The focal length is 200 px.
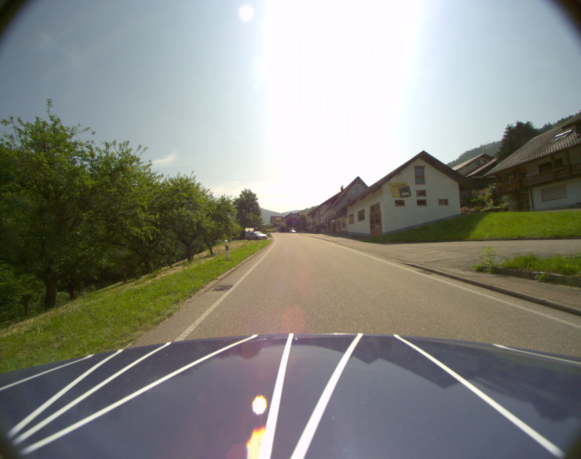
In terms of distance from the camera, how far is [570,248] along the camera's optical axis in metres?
7.30

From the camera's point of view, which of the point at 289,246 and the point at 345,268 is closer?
the point at 345,268

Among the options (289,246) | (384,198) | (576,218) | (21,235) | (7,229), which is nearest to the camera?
(7,229)

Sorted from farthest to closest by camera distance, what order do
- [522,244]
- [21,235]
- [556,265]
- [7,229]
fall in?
[522,244] > [21,235] > [7,229] > [556,265]

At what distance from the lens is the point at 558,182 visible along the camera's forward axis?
67.6 ft

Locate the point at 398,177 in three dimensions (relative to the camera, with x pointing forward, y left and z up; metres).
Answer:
(22.00, -11.49, 5.83)

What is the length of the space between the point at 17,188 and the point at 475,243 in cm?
2120

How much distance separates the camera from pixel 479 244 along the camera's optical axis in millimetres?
12064

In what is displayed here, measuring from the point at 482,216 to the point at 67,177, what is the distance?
25.7 meters

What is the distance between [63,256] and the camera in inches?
253

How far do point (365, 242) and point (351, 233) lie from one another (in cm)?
1220

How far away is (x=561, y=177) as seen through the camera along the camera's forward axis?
1984cm

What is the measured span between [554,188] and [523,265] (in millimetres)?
26525

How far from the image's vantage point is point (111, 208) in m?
8.65

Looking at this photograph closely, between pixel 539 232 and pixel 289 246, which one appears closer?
pixel 539 232

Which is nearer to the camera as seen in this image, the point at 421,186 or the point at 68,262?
the point at 68,262

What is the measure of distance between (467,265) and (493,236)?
8295mm

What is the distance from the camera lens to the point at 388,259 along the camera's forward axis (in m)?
10.4

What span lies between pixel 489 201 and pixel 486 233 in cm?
2847

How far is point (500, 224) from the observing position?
1435 cm

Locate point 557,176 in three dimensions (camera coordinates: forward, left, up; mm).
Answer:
(20825, -27157, 5579)

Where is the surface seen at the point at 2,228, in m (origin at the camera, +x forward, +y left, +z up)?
(5.77, 8.17, 0.11)

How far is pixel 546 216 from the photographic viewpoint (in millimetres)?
13238
